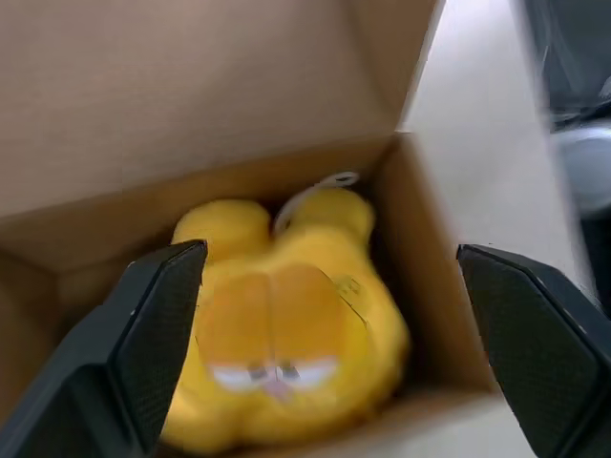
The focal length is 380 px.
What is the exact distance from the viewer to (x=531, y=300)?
7.1cm

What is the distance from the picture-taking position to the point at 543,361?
0.223 ft

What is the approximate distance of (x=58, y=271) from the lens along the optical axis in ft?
0.569

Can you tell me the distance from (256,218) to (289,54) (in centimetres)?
6.7

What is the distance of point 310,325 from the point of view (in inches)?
5.02

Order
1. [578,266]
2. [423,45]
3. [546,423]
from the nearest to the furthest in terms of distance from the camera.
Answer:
1. [546,423]
2. [423,45]
3. [578,266]

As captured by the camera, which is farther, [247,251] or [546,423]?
[247,251]

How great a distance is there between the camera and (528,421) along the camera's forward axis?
7.2 cm

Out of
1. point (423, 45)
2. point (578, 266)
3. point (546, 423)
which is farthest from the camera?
point (578, 266)

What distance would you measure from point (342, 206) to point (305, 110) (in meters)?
0.042

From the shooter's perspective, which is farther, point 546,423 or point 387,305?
point 387,305

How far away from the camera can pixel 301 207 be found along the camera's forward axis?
15.9 cm

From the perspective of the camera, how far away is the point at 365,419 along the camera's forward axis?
0.134 meters

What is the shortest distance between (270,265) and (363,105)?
7.2 cm

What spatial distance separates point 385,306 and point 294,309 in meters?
0.036

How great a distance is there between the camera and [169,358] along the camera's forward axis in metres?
0.074

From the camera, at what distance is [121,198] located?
14.0cm

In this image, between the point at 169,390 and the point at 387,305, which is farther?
the point at 387,305

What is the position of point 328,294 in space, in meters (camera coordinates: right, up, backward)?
(0.008, -0.023, -0.133)

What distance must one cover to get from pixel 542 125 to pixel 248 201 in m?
0.189

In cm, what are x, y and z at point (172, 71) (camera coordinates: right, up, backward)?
(-5.2, 6.2, -14.6)

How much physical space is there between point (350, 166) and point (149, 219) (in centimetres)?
8.9

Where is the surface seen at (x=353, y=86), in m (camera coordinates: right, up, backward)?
(0.019, 0.057, -0.148)
